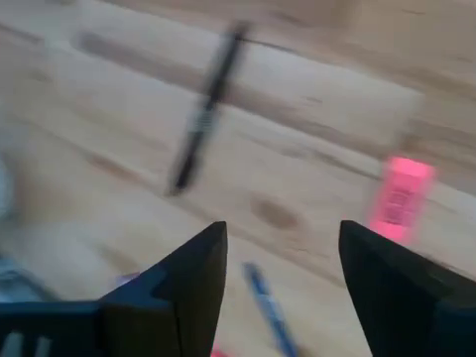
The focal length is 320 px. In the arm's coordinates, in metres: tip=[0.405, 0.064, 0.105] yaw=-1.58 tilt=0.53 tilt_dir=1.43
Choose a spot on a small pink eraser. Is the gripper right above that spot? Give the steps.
Small pink eraser: pixel (411, 174)
Spot straight below the gripper: (362, 165)
Error right in the picture ≈ 0.028 m
Error up in the picture ≈ -0.002 m
Picture right, in the arm's axes = (cos(yaw), sin(yaw)) = (cos(-1.58), sin(-1.58)) = (-0.009, -1.000)
Picture up, in the arm's axes = (-sin(yaw), cos(yaw)) = (1.000, -0.009)
Move = error right · picture right + error up · picture up = 0.028 · (-0.009, -1.000) + (-0.002) · (1.000, -0.009) = (-0.002, -0.028) m
Target = tip + move = (0.405, 0.064) + (-0.002, -0.028) = (0.403, 0.036) m
Distance to move = √((-0.002)² + (-0.028)²) = 0.028 m
Lined up (within 0.02 m)? 0.028 ≥ 0.02, so no
